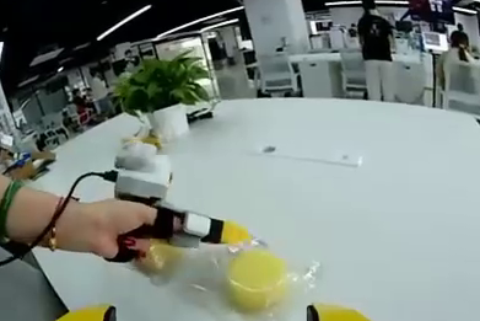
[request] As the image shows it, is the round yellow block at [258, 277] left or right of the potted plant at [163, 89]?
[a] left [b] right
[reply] [b] right
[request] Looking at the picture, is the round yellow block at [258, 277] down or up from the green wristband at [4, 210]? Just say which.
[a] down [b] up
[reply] [a] down
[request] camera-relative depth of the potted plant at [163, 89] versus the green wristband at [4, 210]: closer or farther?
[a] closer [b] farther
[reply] [b] farther
